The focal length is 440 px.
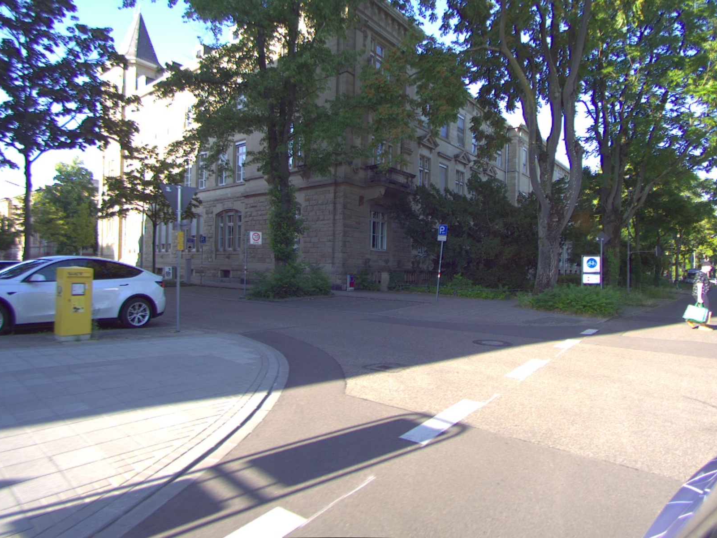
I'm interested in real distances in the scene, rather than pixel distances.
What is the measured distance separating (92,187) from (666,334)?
223 ft

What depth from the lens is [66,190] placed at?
57.3 m

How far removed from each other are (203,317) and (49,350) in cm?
590

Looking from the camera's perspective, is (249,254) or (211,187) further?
(211,187)

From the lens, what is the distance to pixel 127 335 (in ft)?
28.6

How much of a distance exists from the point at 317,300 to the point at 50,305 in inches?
441

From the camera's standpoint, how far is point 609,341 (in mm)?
9582

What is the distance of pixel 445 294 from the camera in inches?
868

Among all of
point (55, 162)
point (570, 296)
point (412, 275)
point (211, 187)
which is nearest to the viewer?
point (570, 296)

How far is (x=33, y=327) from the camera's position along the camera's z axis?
9413mm

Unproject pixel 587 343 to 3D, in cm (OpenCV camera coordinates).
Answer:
(461, 144, 919)

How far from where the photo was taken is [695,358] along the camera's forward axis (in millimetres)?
7736

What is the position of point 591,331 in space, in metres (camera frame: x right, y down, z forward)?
(5.90, 1.51, 11.57)

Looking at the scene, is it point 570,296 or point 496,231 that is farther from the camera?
point 496,231

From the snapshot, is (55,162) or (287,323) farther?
(55,162)

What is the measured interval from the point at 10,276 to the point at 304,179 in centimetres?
1924

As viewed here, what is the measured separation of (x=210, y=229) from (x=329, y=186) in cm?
1286

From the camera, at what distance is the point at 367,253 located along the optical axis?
2660 cm

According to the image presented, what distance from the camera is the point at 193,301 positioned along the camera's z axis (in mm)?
17176

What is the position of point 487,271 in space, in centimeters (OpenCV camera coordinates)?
(658, 14, 2301)

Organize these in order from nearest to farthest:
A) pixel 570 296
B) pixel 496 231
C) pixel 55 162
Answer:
pixel 570 296 → pixel 496 231 → pixel 55 162

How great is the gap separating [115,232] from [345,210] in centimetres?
3026

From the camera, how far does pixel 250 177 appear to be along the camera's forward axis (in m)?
29.7
